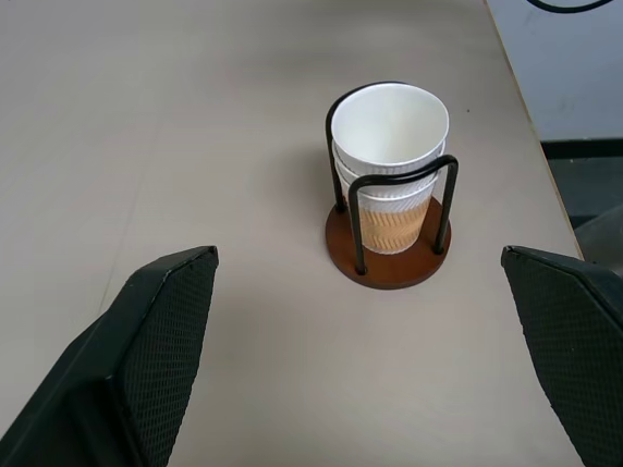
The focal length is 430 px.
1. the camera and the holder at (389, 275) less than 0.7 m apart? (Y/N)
Y
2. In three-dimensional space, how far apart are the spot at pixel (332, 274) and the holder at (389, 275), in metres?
0.045
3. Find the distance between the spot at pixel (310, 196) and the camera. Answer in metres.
0.380
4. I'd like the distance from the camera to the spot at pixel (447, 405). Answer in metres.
0.281
